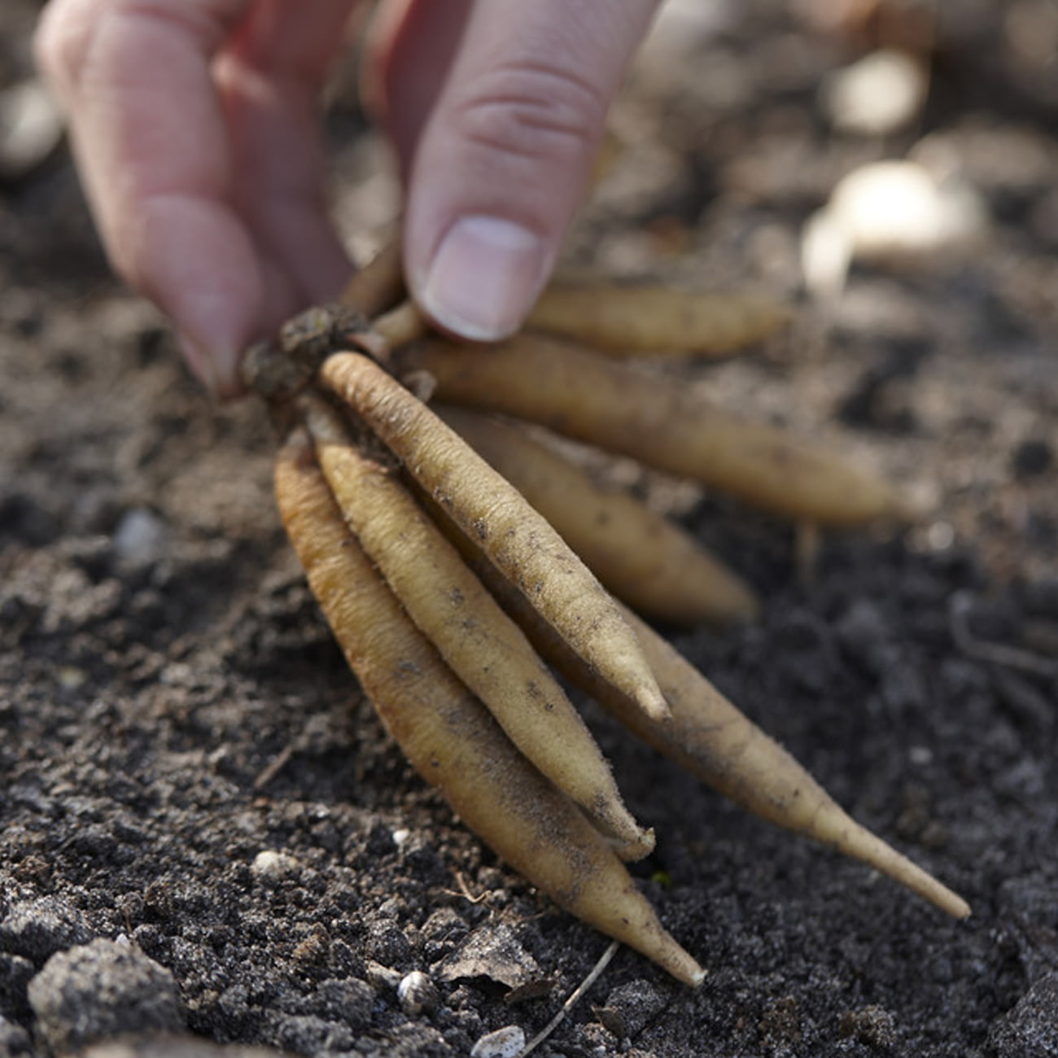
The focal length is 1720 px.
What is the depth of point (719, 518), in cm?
23.3
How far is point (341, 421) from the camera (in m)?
0.193
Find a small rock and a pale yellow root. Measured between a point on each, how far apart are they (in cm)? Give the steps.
Small rock: pixel (889, 222), depth ≈ 28.4 cm
Pale yellow root: pixel (458, 731), depth ≈ 17.8 cm
Gap in the image plane ≈ 9.8 cm
Depth gap = 28.4 - 17.8 = 10.6 cm
Distance = √(gap in the image plane² + depth gap²) = √(9.8² + 10.6²) = 14.4 cm
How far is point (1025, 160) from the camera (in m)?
0.310
